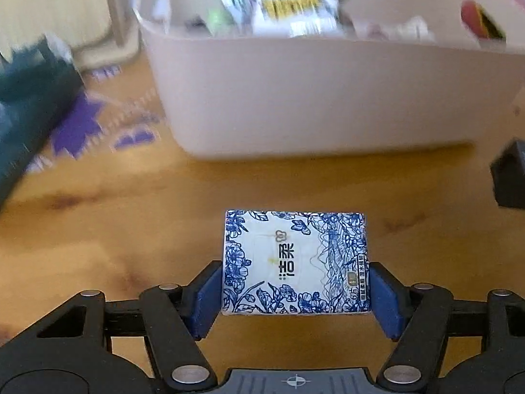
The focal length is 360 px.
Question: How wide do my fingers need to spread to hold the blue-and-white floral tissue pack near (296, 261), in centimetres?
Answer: 4.0 centimetres.

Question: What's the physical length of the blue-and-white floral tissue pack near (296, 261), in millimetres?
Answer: 57 millimetres.

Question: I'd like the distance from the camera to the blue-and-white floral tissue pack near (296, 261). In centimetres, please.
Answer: 13.5 centimetres.

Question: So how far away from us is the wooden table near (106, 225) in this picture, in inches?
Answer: 8.5 inches.

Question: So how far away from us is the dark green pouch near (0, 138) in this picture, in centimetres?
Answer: 19.8 centimetres.

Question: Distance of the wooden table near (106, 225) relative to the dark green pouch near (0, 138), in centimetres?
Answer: 11.2 centimetres.

